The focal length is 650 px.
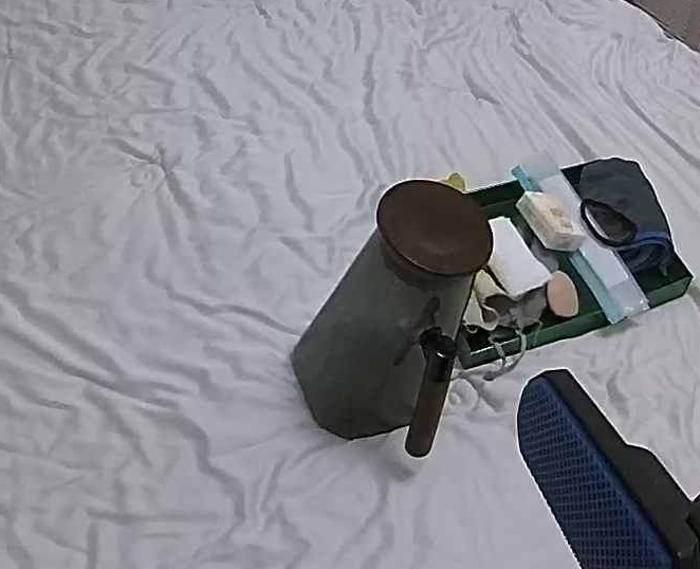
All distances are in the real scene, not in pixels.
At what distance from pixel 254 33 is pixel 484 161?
0.492m

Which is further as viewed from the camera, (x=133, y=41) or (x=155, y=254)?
(x=133, y=41)

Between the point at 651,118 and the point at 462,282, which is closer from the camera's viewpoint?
the point at 462,282

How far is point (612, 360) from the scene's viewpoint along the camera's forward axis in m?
0.634

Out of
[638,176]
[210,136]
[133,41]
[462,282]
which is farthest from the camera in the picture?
[133,41]

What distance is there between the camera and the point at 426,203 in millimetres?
475

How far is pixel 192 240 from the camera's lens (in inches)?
28.66

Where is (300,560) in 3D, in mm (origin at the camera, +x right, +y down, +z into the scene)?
(-33, 230, 506)

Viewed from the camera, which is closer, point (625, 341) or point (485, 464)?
point (485, 464)

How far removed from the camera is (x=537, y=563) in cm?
50.2

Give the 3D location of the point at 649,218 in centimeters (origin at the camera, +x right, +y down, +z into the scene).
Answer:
(34.9, -6.4, 69.2)

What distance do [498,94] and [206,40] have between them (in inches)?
19.76

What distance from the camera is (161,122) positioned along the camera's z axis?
2.888 feet

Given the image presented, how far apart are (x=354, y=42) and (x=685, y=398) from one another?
0.758m

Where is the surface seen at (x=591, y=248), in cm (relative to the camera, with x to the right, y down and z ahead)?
(27.0, -3.3, 68.9)

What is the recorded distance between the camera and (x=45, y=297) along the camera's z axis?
2.166 ft

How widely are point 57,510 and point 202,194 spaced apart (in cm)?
41.8

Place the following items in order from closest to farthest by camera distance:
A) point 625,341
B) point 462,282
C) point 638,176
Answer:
point 462,282 → point 625,341 → point 638,176

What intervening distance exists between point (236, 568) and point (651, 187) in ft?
1.997

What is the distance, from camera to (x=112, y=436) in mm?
568

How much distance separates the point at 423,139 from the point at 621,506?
806mm

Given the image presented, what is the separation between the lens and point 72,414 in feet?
1.900

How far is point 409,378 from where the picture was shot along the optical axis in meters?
0.535
